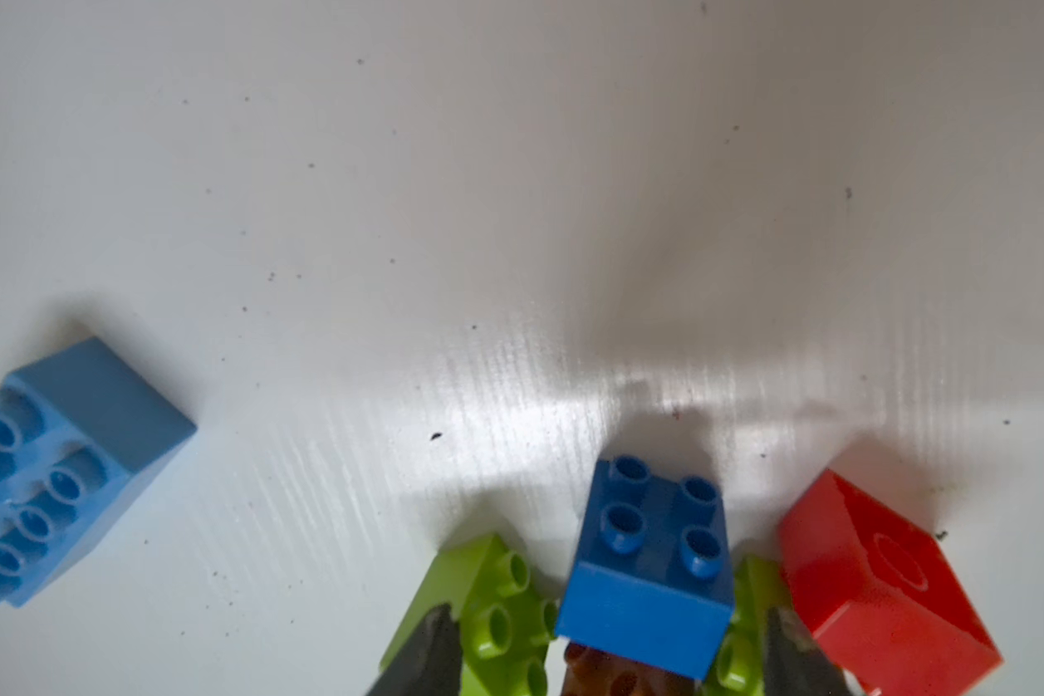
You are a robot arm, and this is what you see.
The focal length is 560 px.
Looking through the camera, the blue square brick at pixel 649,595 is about 11 centimetres away.
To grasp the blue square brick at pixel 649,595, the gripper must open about 3 centimetres.
